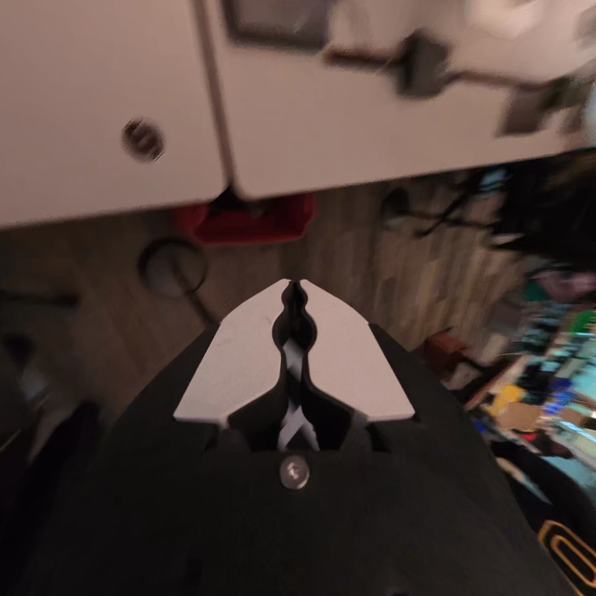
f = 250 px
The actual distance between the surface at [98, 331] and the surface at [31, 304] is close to 20.8 cm.
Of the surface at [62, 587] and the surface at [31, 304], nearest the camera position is the surface at [62, 587].
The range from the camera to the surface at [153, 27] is 22.3 cm.
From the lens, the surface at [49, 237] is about 76.7 cm away.
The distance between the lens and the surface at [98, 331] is 95.1 cm.
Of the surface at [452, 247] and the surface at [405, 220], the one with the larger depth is the surface at [452, 247].
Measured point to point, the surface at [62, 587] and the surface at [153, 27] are 35.2 cm apart.
